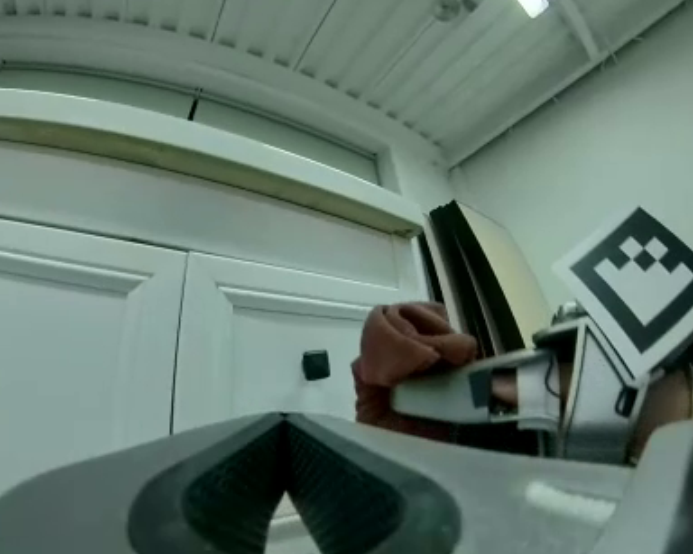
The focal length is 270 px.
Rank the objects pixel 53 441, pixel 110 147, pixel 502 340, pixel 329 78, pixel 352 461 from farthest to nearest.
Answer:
pixel 329 78
pixel 502 340
pixel 110 147
pixel 53 441
pixel 352 461

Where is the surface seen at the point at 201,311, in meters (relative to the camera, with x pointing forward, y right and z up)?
(0.231, -0.136, -0.033)

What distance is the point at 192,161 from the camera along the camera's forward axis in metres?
0.251

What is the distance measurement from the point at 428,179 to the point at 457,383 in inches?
110.13

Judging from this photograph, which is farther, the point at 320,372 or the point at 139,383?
the point at 320,372

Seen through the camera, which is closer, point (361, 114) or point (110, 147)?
point (110, 147)

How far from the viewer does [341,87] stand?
2.160m

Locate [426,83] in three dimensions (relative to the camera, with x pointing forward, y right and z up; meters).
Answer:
(2.172, 0.786, 1.692)

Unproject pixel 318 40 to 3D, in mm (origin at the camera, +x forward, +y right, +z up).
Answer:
(1733, -118, 1840)

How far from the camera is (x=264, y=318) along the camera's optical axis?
275 millimetres

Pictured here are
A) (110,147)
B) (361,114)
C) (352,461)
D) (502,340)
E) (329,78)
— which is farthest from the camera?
(361,114)

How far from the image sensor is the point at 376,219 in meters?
0.409

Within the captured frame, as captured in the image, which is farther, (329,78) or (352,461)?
(329,78)

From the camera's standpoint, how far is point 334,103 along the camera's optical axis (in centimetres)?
217.5

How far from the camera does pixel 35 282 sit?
14.1 cm

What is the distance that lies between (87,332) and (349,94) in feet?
8.879

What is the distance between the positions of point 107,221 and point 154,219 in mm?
48

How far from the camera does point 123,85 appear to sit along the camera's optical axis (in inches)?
53.12

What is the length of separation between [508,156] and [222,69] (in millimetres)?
2706

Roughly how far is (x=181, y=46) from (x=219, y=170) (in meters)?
2.316

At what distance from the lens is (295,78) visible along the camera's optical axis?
1976 mm

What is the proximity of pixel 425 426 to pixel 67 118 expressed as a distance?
0.409m

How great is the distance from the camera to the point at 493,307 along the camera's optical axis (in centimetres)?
175.1
